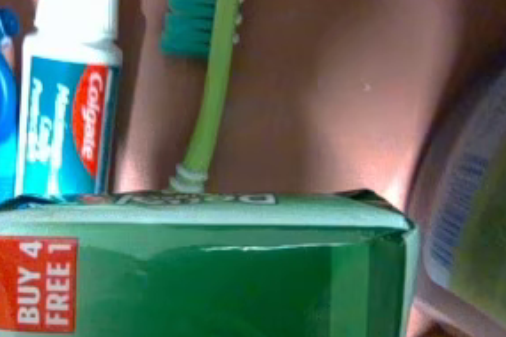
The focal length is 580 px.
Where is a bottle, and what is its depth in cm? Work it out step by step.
Location: (71, 54)
Edge pixels: (24, 68), (119, 73)
Span in the image = √((119 − 24)² + (73 − 68)²) = 95 px
Real span ≈ 2.1 cm
Depth = focal length × real span ÷ span in the image = 580 × 2.1 ÷ 95 = 12.8 cm
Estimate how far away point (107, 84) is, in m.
0.13
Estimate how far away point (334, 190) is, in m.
0.15
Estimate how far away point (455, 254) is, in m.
0.13
